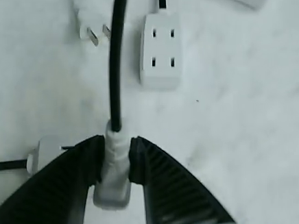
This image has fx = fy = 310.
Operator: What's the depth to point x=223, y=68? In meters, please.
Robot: 0.22m
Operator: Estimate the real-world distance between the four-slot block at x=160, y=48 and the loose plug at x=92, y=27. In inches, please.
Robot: 2in
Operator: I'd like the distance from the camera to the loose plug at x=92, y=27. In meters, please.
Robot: 0.22m
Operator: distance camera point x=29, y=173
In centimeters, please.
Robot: 19cm
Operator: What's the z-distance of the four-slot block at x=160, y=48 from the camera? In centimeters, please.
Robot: 21cm
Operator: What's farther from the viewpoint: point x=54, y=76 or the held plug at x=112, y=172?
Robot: point x=54, y=76
